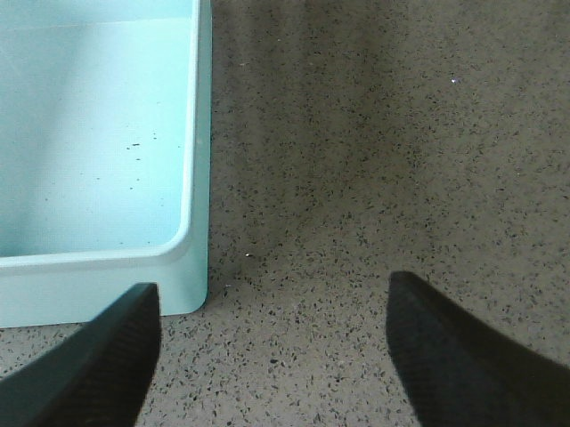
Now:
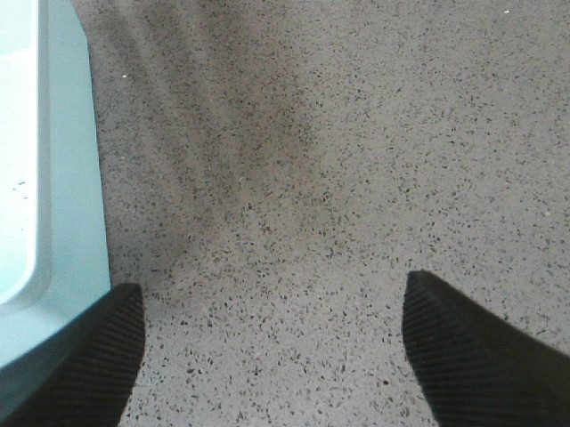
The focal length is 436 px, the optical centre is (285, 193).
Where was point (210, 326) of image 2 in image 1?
[298, 322]
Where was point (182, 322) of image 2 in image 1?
[270, 312]
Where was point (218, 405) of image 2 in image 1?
[297, 401]
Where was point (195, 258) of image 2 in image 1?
[290, 253]
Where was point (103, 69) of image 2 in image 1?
[223, 54]
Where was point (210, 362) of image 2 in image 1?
[294, 358]
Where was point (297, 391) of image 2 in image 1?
[376, 408]
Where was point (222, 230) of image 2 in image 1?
[319, 232]
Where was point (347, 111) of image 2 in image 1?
[460, 143]
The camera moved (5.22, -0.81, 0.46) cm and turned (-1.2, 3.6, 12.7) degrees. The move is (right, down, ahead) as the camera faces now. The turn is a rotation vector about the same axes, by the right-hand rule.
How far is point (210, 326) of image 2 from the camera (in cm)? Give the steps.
Match in image 1: (298, 322)
Lens distortion: small
With the camera's turn undone = (298, 322) rotated by (1.2, -3.6, -12.7) degrees = (298, 309)
Shift in x = 298 - 210 = 88 px
Pixels from centre = 298 - 285 = 13 px
Depth = (focal length * move right - pixels from centre * move ahead) / shift = (436 * 5.22 - 13 * 0.46) / 88 = (2275.92 - 5.98) / 88 = 2269.94 / 88 = 25.8 cm
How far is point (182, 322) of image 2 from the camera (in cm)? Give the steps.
Match in image 1: (270, 312)
Lens distortion: small
With the camera's turn undone = (270, 312) rotated by (1.2, -3.6, -12.7) degrees = (268, 306)
Shift in x = 268 - 182 = 86 px
Pixels from centre = 268 - 285 = -17 px
Depth = (focal length * move right - pixels from centre * move ahead) / shift = (436 * 5.22 - (-17) * 0.46) / 86 = (2275.92 - (-7.82)) / 86 = 2283.74 / 86 = 26.6 cm
